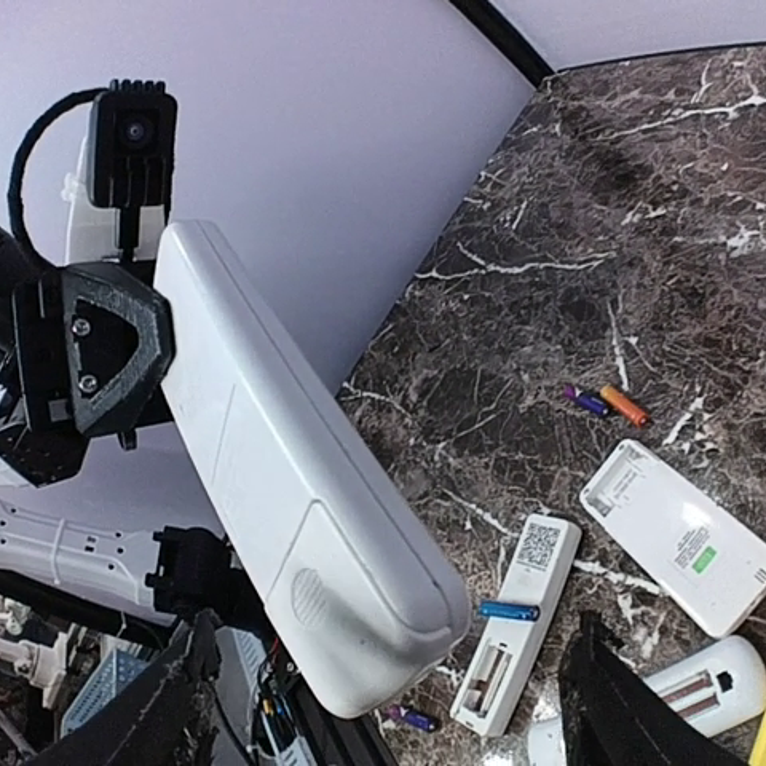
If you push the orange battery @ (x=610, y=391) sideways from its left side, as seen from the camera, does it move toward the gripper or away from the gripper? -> Away from the gripper.
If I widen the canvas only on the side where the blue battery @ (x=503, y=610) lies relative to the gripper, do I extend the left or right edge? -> Right.
